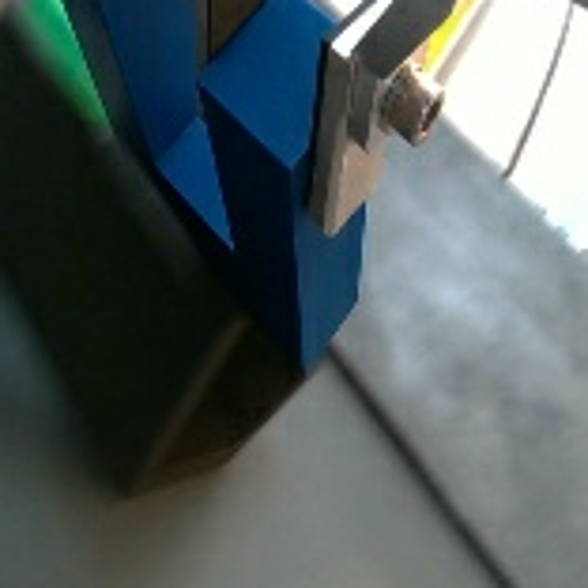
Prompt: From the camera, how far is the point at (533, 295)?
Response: 424 millimeters.

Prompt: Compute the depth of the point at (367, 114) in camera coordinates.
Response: 109 millimeters.

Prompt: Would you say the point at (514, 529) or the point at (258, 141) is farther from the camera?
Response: The point at (514, 529).

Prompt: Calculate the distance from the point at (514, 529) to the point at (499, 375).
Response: 75 millimeters.

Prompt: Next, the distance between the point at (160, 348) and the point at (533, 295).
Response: 336 millimeters.

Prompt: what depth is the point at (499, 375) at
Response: 392 millimeters.

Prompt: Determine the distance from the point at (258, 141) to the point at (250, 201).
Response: 22 millimeters.

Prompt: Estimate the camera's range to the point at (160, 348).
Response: 154 millimeters.

